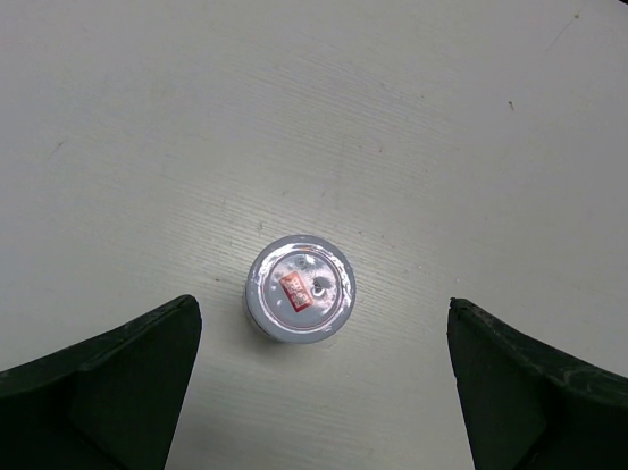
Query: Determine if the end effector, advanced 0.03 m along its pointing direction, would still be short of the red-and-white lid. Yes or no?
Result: yes
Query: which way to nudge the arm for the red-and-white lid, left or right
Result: left
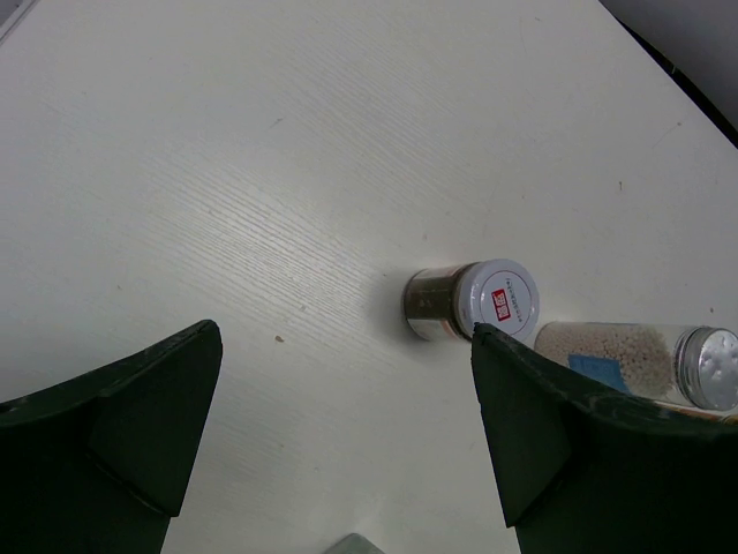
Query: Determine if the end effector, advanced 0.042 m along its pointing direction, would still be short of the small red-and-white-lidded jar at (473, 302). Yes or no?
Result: yes
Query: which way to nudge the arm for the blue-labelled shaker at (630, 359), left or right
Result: right
